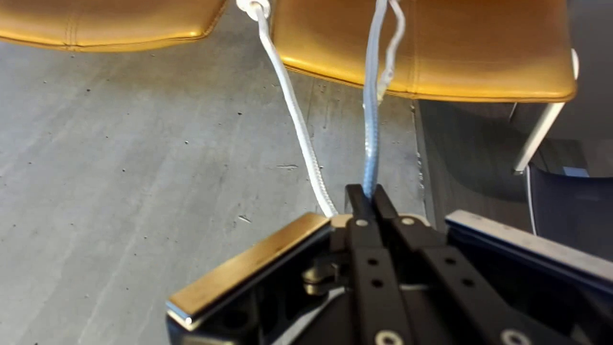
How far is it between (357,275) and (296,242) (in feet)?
0.081

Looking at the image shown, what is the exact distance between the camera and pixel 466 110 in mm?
1518

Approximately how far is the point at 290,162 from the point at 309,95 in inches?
5.51

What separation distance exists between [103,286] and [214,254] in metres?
0.110

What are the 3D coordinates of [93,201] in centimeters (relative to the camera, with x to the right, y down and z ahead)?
(-24.9, 3.4, 41.2)

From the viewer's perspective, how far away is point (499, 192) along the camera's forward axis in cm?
126.5

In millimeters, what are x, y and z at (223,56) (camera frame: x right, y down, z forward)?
(-141, -199, 599)

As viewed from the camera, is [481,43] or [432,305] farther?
[481,43]

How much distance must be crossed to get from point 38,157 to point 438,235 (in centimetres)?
51.0

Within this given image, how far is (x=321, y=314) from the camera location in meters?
0.095

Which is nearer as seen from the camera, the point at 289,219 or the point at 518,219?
the point at 289,219

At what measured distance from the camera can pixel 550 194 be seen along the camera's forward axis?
0.926 m

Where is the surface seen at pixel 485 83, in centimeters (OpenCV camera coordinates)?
(20.4, -10.1, 39.9)

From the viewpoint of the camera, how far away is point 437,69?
0.410 metres

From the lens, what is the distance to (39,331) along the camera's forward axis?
0.322 meters

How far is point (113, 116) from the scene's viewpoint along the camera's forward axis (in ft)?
1.646

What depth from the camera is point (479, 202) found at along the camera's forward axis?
125.0 centimetres

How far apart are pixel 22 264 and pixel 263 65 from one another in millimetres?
418

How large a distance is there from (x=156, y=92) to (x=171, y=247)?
0.883 ft

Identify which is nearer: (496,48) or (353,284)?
(353,284)

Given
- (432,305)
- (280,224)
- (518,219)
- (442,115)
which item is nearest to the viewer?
(432,305)

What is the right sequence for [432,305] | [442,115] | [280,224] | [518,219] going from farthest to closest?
[442,115] → [518,219] → [280,224] → [432,305]

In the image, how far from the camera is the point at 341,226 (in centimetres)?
13.4
